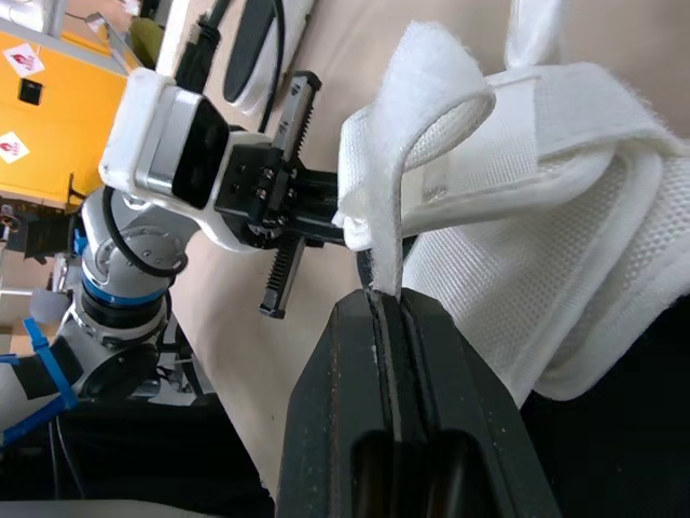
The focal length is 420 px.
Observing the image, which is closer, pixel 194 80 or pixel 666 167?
pixel 666 167

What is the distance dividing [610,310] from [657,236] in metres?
0.019

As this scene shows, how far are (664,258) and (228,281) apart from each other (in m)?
0.347

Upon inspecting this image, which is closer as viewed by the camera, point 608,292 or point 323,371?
point 323,371

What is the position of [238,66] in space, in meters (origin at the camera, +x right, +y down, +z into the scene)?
(-0.096, -0.175, 0.379)

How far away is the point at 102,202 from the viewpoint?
0.244m

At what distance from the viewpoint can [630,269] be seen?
9.3cm

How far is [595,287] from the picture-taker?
95 mm

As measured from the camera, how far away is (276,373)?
294mm

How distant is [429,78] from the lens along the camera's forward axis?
0.077 metres

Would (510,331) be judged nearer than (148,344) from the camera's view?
Yes

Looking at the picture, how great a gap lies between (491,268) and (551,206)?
26mm

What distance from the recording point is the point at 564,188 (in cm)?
8.8

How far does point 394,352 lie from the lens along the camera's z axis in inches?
2.65

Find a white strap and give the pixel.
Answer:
(421, 141)

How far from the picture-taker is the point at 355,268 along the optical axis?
24.5cm

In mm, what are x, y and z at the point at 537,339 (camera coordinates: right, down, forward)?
(46, 19, 101)
